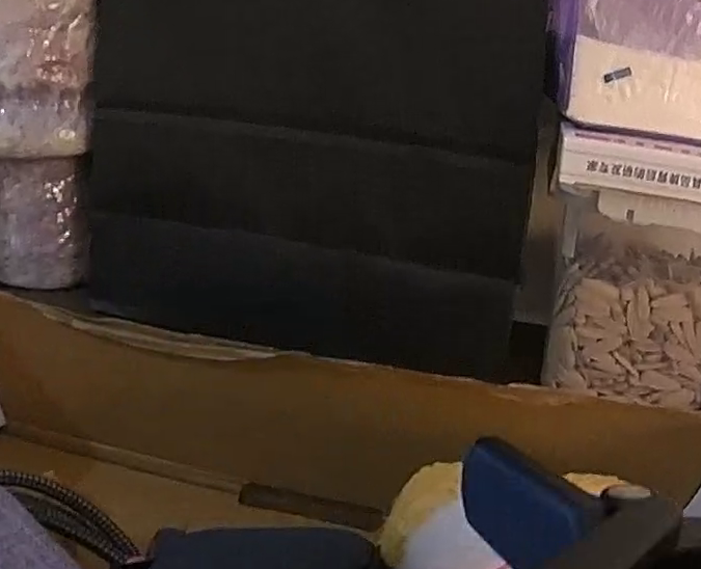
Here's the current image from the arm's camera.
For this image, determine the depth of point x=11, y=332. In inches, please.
Approximately 12.2 in
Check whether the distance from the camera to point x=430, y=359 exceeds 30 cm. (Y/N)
Y
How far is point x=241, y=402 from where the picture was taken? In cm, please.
Approximately 29.9 cm
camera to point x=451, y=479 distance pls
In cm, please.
Approximately 22.9 cm
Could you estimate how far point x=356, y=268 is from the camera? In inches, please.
Approximately 16.8 in
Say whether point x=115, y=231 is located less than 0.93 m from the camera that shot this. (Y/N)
Y
